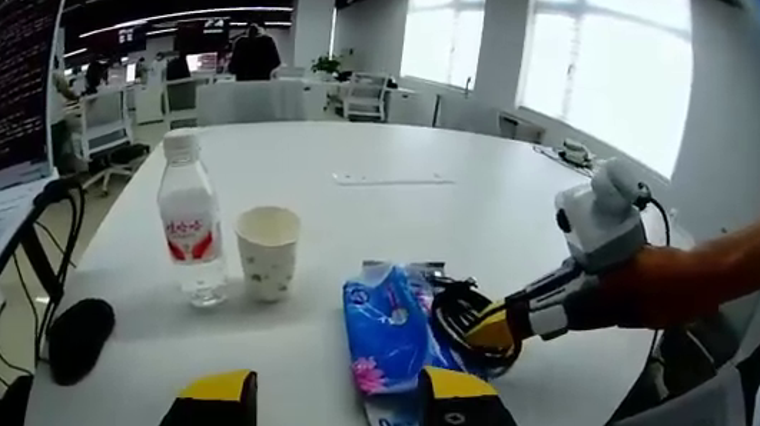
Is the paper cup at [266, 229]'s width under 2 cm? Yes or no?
no

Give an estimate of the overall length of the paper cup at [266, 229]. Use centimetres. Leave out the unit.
9.7

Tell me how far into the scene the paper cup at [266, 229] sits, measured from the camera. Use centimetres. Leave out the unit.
31.0

